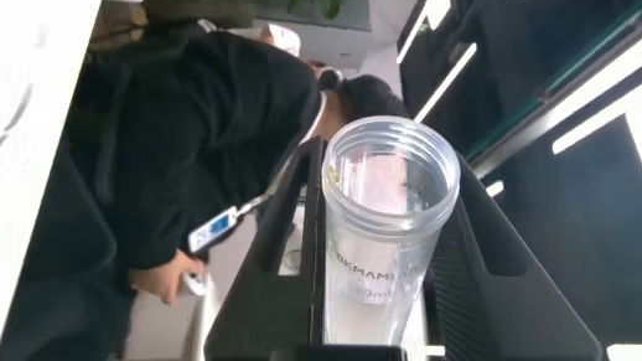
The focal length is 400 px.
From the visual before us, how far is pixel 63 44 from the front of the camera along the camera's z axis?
1.048ft

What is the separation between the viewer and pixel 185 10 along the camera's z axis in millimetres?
2092

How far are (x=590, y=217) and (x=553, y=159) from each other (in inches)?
26.23

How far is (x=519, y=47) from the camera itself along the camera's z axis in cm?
407.2

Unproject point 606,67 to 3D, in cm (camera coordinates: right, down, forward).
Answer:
(208.9, -82.4, 278.4)

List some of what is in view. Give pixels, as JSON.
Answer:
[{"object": "clear tube", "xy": [383, 236]}]

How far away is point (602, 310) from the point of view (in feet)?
10.663

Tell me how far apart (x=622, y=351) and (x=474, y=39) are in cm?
357.4

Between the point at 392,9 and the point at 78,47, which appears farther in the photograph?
the point at 392,9

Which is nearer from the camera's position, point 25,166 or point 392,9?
point 25,166

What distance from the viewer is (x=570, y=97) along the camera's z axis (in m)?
3.173

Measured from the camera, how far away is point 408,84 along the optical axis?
6.207 m

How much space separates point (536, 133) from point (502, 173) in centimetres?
74.1

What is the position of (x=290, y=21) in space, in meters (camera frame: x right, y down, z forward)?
(-0.236, -1.260, 3.180)

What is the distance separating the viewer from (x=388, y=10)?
4413 mm

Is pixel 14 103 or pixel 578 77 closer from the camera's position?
pixel 14 103

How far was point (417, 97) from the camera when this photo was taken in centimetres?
596.6

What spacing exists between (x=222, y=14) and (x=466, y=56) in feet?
12.005
